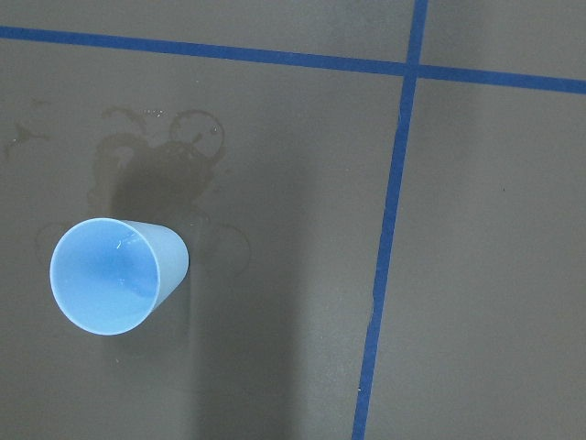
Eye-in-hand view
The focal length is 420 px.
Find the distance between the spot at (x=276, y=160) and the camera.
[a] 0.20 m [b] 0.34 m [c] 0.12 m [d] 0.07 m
b
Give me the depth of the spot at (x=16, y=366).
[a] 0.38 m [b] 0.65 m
a
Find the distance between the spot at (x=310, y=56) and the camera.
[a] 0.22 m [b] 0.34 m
b
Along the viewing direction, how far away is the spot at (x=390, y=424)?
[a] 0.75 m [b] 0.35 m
b
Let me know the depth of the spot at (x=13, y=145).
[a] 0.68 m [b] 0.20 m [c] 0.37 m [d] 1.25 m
c
